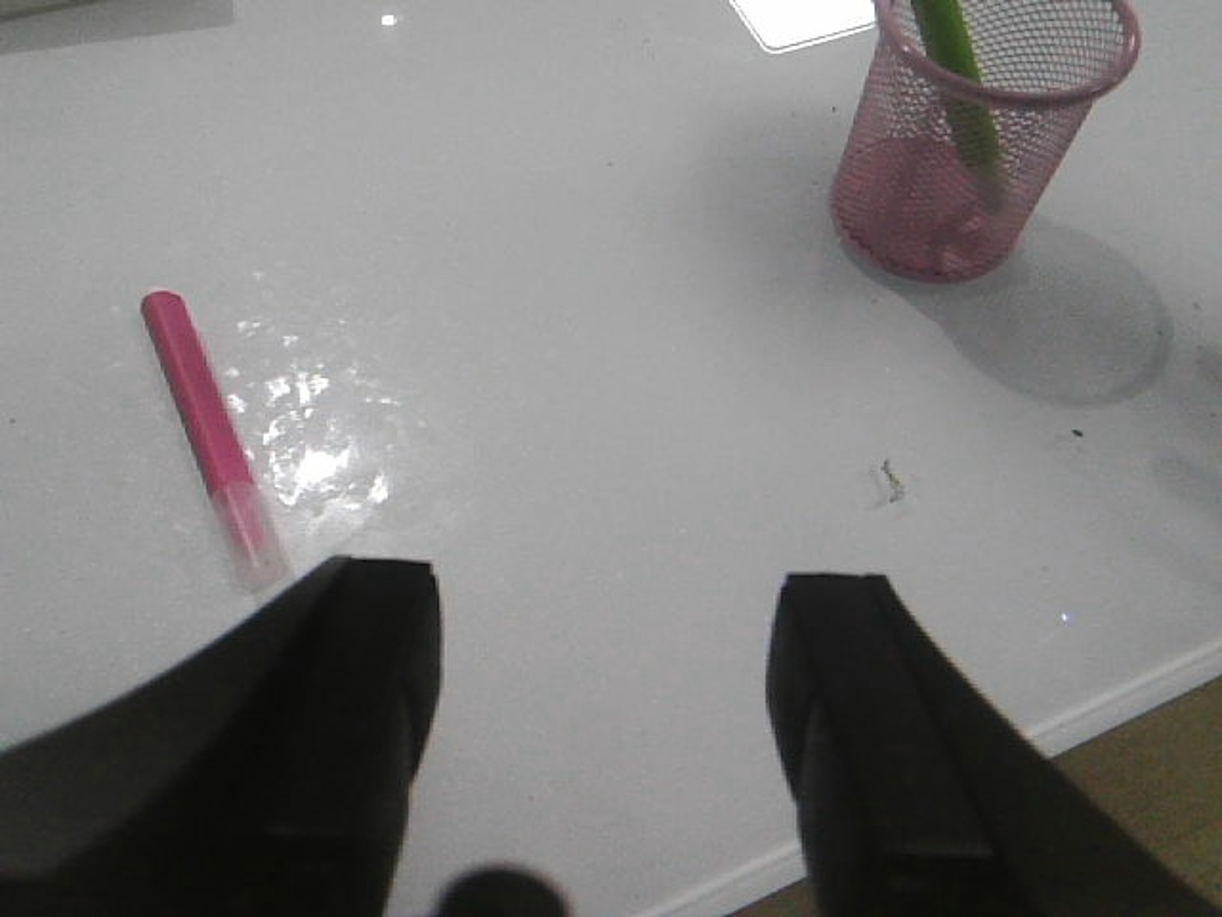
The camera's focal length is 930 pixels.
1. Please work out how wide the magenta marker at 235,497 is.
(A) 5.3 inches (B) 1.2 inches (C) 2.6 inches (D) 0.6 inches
D
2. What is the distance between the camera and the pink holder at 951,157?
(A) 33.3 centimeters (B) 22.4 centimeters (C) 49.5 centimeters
A
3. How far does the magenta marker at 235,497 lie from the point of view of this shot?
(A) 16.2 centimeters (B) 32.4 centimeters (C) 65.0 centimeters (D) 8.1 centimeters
B
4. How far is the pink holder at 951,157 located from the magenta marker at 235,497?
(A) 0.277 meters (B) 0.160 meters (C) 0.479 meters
A
